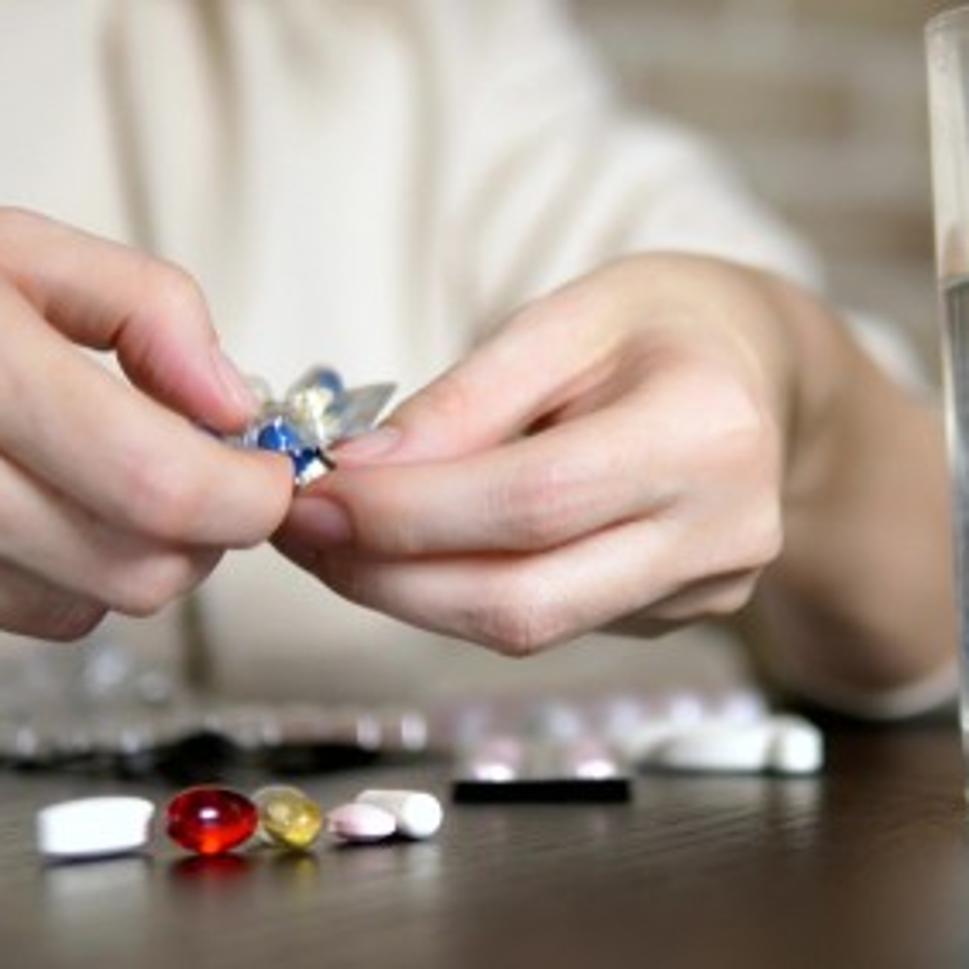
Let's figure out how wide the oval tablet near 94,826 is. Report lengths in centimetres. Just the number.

1.0

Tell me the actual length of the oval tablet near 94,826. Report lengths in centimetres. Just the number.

1.8

